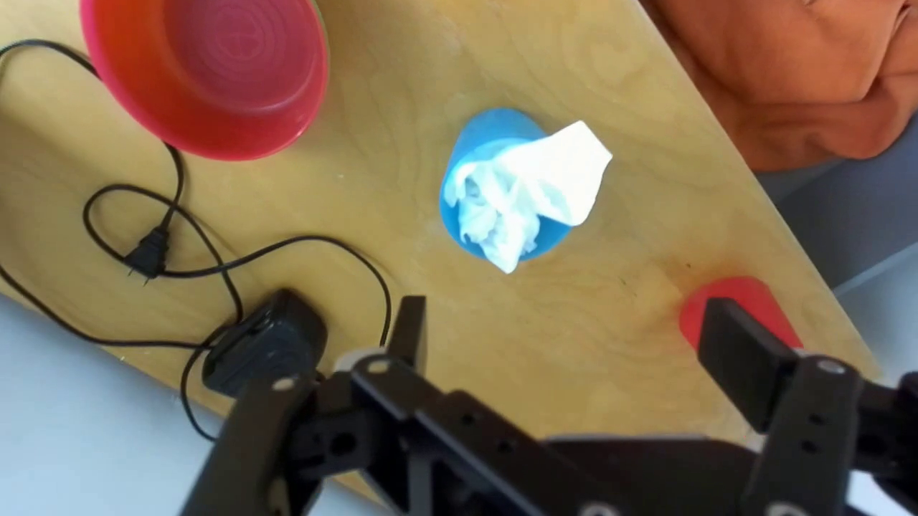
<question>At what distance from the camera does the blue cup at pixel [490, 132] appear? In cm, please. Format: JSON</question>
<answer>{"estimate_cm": 28.6}</answer>
